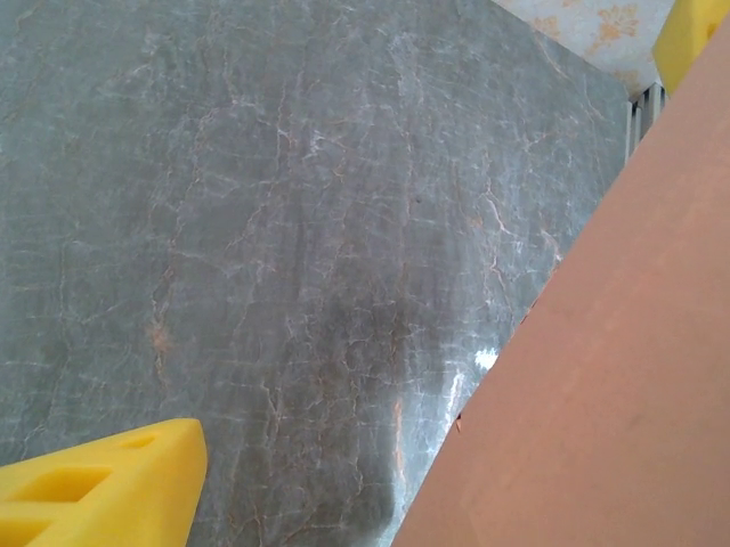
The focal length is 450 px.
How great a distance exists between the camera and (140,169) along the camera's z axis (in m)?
0.324

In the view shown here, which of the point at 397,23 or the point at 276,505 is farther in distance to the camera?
the point at 397,23

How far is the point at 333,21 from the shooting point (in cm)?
45.6

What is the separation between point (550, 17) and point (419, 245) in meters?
0.432

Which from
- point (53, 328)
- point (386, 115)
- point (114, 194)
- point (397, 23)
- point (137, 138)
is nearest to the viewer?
point (53, 328)

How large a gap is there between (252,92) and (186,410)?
265mm

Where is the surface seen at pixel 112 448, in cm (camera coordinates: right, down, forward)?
(-4.2, 3.0, 7.6)

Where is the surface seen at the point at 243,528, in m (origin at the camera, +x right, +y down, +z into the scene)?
(-0.068, 0.149, 0.261)

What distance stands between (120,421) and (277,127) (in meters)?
0.253

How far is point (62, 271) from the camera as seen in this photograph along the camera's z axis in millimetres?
280

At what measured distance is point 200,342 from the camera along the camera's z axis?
29.3cm

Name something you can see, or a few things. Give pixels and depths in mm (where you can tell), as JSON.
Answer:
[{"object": "marbled table", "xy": [286, 228], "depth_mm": 346}, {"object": "paper box", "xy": [605, 377]}]

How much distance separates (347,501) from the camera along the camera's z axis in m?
0.286

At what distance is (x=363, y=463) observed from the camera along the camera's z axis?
0.299 metres

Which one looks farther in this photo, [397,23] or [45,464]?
[397,23]

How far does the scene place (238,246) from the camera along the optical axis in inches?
12.88

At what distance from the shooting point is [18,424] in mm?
243

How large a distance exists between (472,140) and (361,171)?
0.140 metres
